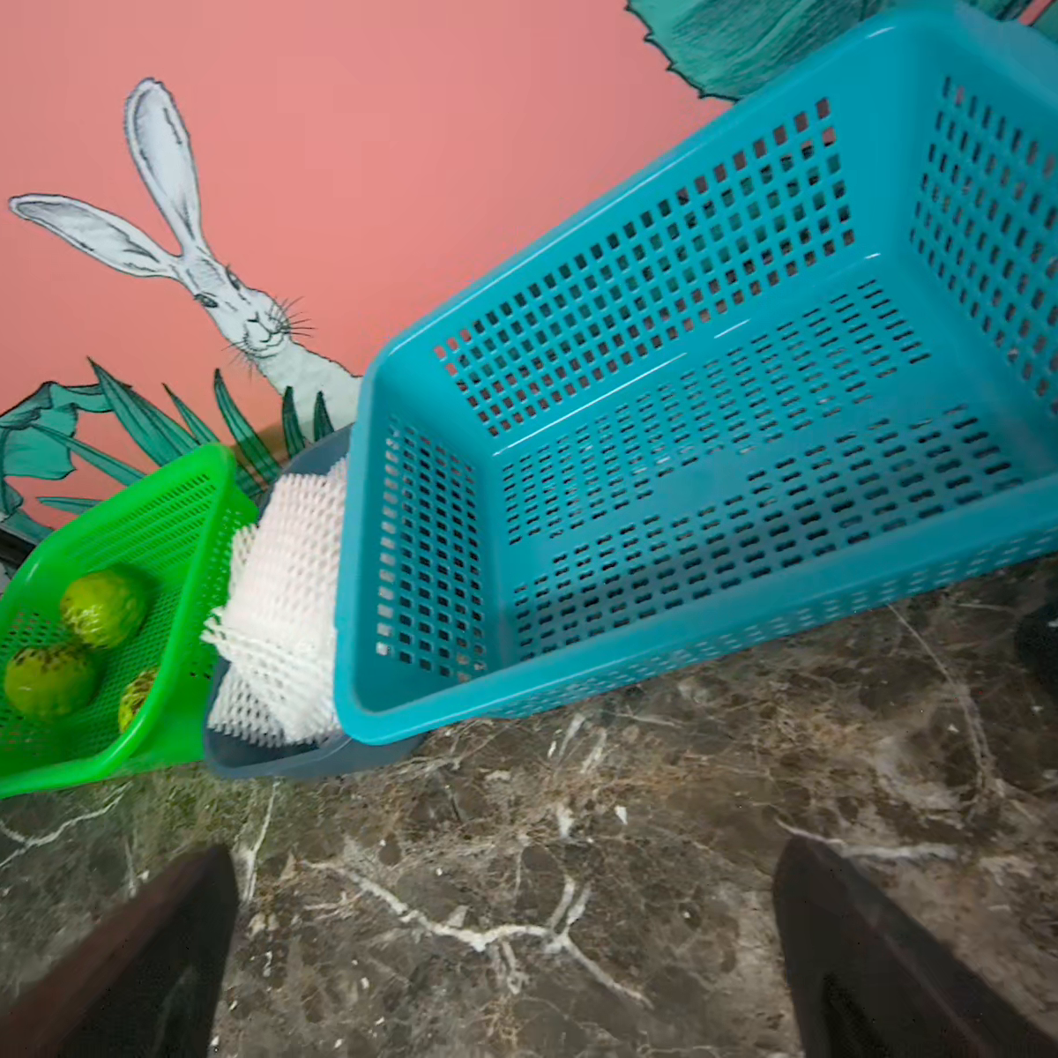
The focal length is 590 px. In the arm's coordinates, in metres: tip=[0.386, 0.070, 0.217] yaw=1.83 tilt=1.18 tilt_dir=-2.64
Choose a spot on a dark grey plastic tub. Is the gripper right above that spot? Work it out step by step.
Dark grey plastic tub: at (323, 758)
Spot straight below the gripper: (763, 973)
Error right in the image ~ -0.194 m
Error up in the image ~ 0.093 m
Image right, in the arm's axes = (cos(yaw), sin(yaw)) = (cos(1.83), sin(1.83)) = (-0.256, 0.967)
Image up, in the arm's axes = (-sin(yaw), cos(yaw)) = (-0.967, -0.256)
Move = error right * image right + error up * image up = -0.194 * (-0.256, 0.967) + 0.093 * (-0.967, -0.256) = (-0.040, -0.211) m
New position = tip + move = (0.386, 0.070) + (-0.040, -0.211) = (0.346, -0.141) m
Distance to move = sqrt((-0.040)**2 + (-0.211)**2) = 0.215 m
Lined up (within 0.02 m)? 0.215 >= 0.02, so no
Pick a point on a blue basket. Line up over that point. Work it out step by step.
Blue basket: at (952, 306)
Spot straight below the gripper: (763, 973)
Error right in the image ~ 0.168 m
Error up in the image ~ 0.262 m
Image right, in the arm's axes = (cos(yaw), sin(yaw)) = (cos(1.83), sin(1.83)) = (-0.256, 0.967)
Image up, in the arm's axes = (-sin(yaw), cos(yaw)) = (-0.967, -0.256)
Move = error right * image right + error up * image up = 0.168 * (-0.256, 0.967) + 0.262 * (-0.967, -0.256) = (-0.296, 0.095) m
New position = tip + move = (0.386, 0.070) + (-0.296, 0.095) = (0.090, 0.165) m
Distance to move = sqrt((-0.296)**2 + 0.095**2) = 0.311 m
Already lined up (within 0.02 m)? 0.311 >= 0.02, so no
